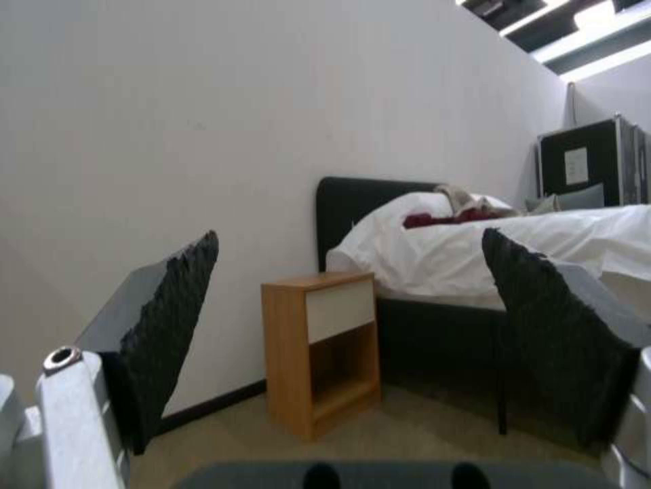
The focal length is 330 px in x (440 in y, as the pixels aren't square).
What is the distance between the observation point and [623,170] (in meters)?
3.075

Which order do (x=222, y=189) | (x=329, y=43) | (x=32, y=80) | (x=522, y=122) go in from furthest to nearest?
(x=522, y=122), (x=329, y=43), (x=222, y=189), (x=32, y=80)

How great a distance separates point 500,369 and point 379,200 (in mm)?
1129

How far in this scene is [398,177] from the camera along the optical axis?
2.283 m

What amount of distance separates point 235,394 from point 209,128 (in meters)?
0.930

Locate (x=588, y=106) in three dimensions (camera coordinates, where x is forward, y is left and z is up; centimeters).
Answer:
(419.9, -335.1, 133.0)

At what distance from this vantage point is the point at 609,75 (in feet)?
13.327

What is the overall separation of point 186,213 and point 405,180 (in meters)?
1.485

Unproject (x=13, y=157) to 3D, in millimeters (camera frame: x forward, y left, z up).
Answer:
(1096, 1042, 221)

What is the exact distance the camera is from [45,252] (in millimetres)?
1132

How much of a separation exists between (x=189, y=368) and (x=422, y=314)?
998 mm

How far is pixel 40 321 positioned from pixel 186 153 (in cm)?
69.1

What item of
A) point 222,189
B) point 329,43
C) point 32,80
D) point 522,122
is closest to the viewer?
point 32,80

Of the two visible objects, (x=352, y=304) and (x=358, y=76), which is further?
(x=358, y=76)

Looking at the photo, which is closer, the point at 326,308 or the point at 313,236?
the point at 326,308

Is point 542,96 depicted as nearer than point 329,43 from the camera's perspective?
No

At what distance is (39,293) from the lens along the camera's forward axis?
3.679ft

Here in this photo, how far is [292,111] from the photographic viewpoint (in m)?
1.774

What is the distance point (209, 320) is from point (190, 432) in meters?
0.349

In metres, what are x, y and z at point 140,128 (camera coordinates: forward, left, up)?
(1.330, 0.751, 0.355)

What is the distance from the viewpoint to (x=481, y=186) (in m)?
2.978

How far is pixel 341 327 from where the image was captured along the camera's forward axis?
127.8 cm

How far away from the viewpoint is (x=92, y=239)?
122.0 cm
